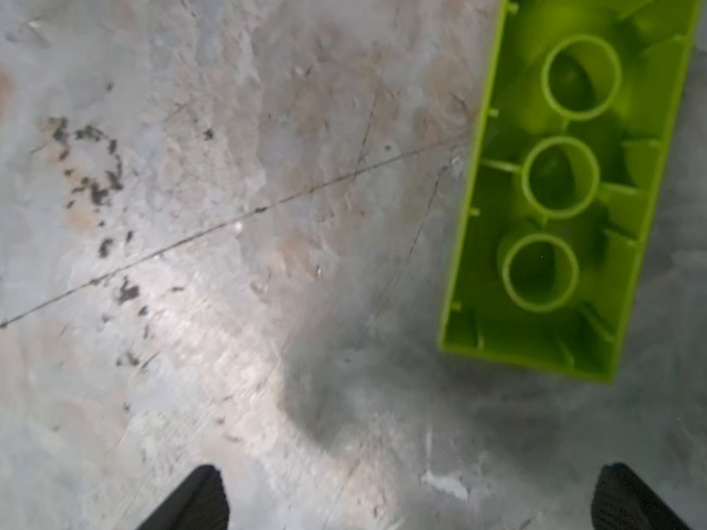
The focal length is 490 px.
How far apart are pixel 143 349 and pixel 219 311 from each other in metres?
0.02

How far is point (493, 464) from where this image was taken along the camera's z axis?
0.12 m

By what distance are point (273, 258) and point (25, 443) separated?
78 mm

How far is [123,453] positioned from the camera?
0.13 metres

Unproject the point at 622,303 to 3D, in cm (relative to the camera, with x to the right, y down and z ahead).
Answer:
(4.8, 0.6, 8.5)

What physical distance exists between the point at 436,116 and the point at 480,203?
0.02m

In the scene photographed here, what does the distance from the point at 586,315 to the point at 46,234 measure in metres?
0.12

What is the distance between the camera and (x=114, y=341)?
0.411 feet

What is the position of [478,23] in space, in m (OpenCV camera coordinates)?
(0.027, -0.047, 0.097)

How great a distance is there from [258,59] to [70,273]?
65 millimetres

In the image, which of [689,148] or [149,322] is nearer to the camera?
[689,148]

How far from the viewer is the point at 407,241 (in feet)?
0.36

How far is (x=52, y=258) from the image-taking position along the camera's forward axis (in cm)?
12.3

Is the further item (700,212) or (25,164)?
(25,164)

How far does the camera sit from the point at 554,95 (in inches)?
3.36

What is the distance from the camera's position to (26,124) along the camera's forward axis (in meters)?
0.12

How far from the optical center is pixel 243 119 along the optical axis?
0.358 ft

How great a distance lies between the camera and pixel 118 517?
0.444 ft

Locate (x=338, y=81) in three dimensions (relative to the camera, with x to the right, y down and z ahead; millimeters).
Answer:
(-3, -37, 104)

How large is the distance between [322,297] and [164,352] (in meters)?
0.04

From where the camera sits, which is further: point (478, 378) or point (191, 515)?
point (478, 378)
